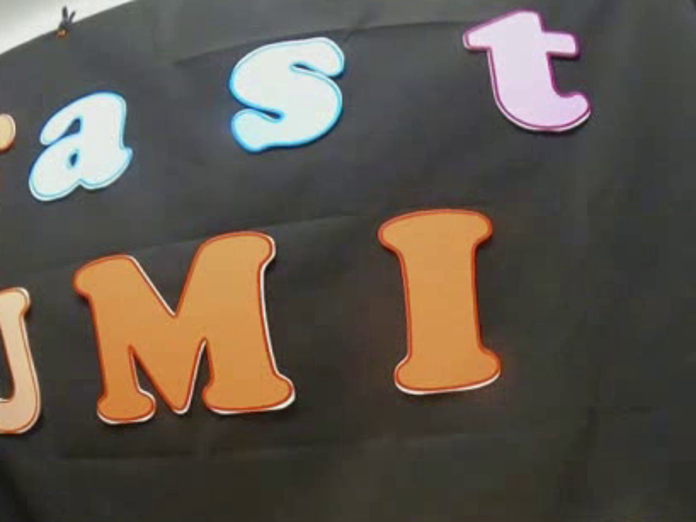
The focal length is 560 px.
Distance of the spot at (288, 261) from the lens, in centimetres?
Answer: about 86.6 centimetres
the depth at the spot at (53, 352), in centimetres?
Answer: about 90.6 centimetres
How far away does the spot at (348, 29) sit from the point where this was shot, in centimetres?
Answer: about 91.4 centimetres
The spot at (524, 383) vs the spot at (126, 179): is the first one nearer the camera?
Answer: yes
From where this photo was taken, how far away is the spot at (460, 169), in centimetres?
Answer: about 84.9 centimetres
